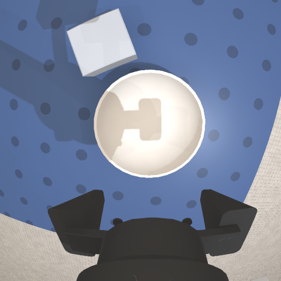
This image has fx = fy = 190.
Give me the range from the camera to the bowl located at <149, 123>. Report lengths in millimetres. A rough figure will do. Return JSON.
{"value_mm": 218}
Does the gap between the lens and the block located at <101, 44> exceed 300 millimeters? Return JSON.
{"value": false}
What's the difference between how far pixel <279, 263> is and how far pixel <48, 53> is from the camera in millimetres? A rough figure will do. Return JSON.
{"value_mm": 1162}
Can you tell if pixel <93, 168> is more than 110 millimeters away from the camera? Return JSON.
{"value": true}
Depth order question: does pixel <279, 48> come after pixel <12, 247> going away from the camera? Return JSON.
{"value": false}
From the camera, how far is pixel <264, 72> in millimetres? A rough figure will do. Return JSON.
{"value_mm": 195}
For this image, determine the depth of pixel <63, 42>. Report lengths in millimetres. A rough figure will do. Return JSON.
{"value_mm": 190}
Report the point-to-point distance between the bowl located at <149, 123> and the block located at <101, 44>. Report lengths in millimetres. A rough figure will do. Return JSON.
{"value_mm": 105}
